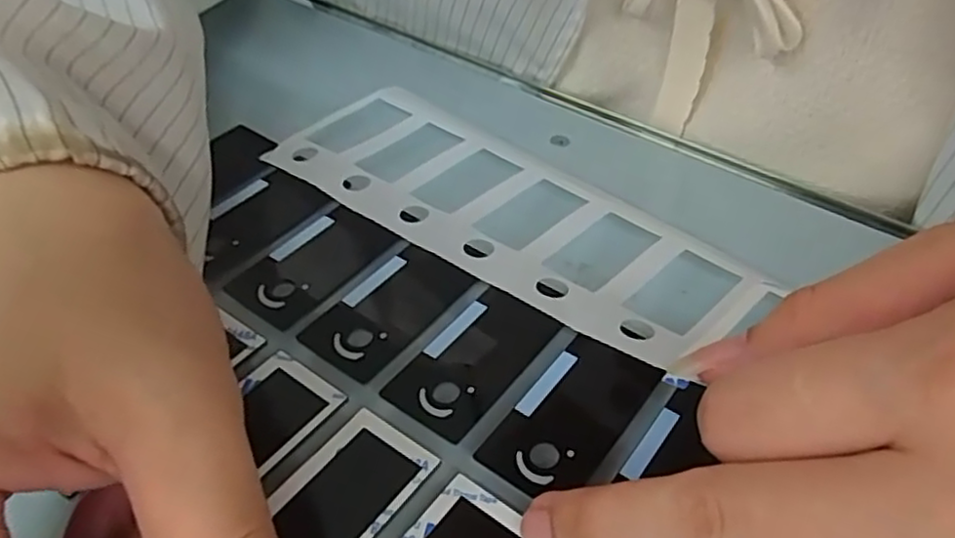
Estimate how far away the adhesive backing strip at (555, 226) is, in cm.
22.8
